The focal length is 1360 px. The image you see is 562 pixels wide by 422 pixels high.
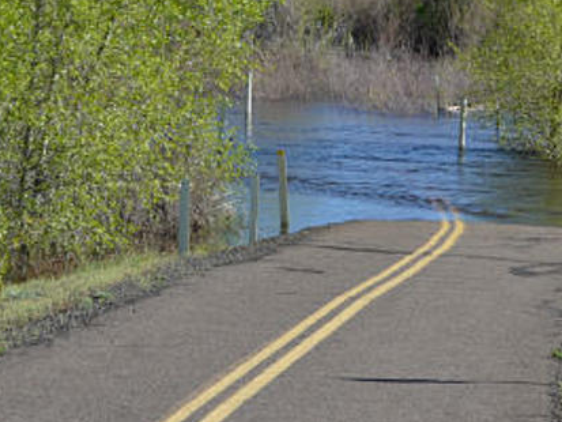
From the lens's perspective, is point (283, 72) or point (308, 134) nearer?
point (308, 134)

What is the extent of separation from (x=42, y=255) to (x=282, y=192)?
15.3 feet

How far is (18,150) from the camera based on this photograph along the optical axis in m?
18.7

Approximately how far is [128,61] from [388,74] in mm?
31187

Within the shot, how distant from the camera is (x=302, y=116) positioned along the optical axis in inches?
1804

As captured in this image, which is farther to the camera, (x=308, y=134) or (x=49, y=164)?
(x=308, y=134)

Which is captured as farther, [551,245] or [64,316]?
[551,245]

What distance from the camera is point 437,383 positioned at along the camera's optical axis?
34.6 ft

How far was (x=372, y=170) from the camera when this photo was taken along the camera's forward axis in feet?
112

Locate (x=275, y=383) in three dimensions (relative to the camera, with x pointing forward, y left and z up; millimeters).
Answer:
(10246, 42, -1288)

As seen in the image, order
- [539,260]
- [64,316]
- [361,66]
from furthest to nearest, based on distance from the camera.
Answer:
[361,66] > [539,260] > [64,316]

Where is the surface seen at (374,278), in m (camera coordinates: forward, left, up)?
(15.59, -1.07, -0.77)

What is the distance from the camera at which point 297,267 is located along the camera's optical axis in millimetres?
16212

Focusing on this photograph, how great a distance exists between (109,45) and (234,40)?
4.10 m

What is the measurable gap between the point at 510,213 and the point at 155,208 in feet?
28.4

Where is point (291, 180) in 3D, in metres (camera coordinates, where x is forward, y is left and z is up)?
(32.54, -0.26, 0.73)

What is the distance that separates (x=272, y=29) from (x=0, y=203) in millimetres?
36396

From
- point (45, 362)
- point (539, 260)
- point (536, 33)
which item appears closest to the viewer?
point (45, 362)

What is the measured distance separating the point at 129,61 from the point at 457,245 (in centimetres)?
526

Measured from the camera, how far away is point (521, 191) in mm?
32113

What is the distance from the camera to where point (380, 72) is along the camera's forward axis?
4965 centimetres

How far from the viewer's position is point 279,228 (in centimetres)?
2530

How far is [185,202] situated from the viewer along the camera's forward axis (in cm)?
1917
